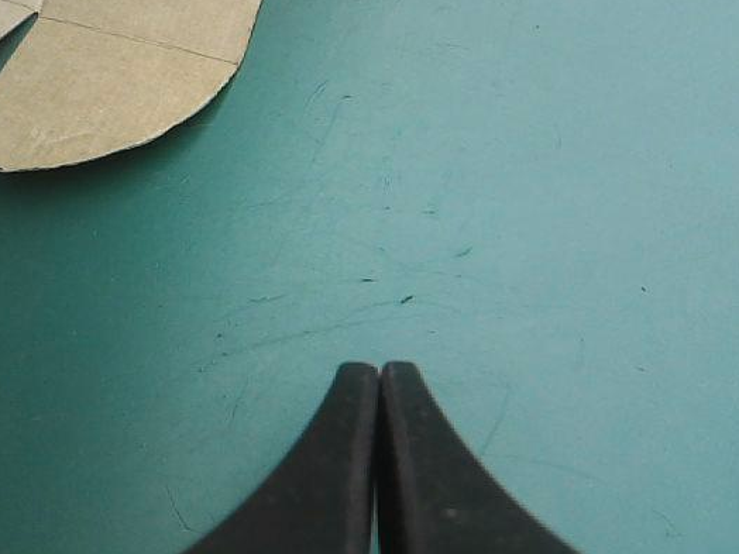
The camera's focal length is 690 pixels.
**Question:** how far away is the spot at (278,395) from the camera in this shot
[meters]
**Answer:** 0.292 m

**Question:** The spot at (278,268) from the spot at (278,99), distance? [meters]
**Answer:** 0.082 m

**Question:** what depth is the spot at (124,527) at
[meters]
**Answer:** 0.278 m

**Question:** What's farther from the viewpoint: the spot at (302,408) or the spot at (636,10)?
**Answer:** the spot at (636,10)

**Question:** does the camera sit more than 0.8 m from the spot at (278,99)
(Y/N)
**Answer:** N

**Question:** How far away does the spot at (278,268) sit from the point where this was shot? [meters]
**Answer:** 0.304 m

